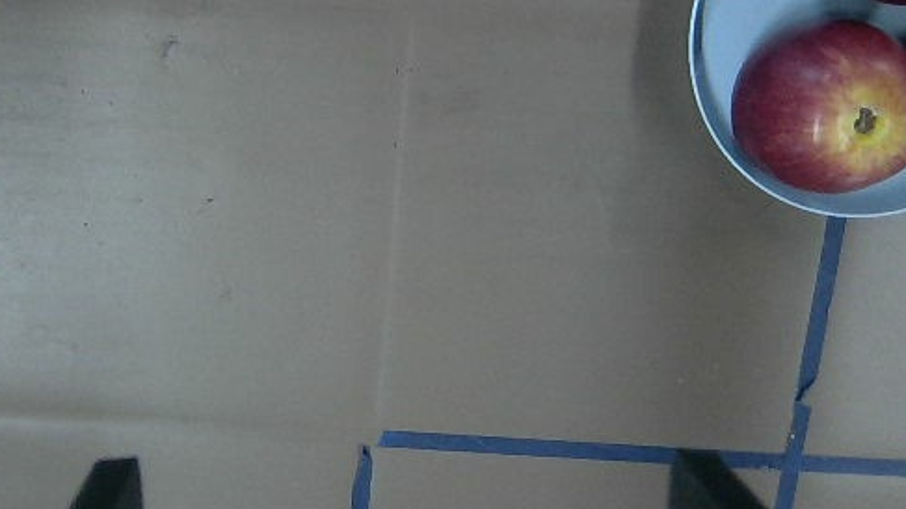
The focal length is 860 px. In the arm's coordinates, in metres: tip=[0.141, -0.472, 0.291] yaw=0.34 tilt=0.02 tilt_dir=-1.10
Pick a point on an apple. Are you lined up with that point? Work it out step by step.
Apple: at (830, 99)
Where the gripper would land: (363, 208)
Offset right in the picture ≈ 0.202 m
Offset up in the picture ≈ 0.056 m
Picture right, in the arm's axes = (cos(yaw), sin(yaw)) = (cos(0.34), sin(0.34)) = (0.943, 0.333)
Picture up, in the arm's axes = (-sin(yaw), cos(yaw)) = (-0.333, 0.943)
Move = offset right × picture right + offset up × picture up = 0.202 × (0.943, 0.333) + 0.056 × (-0.333, 0.943) = (0.172, 0.120) m
New position = tip + move = (0.141, -0.472) + (0.172, 0.120) = (0.313, -0.352) m
Length of the move = √(0.172² + 0.120²) = 0.210 m
Lined up (within 0.02 m)? 0.210 ≥ 0.02, so no
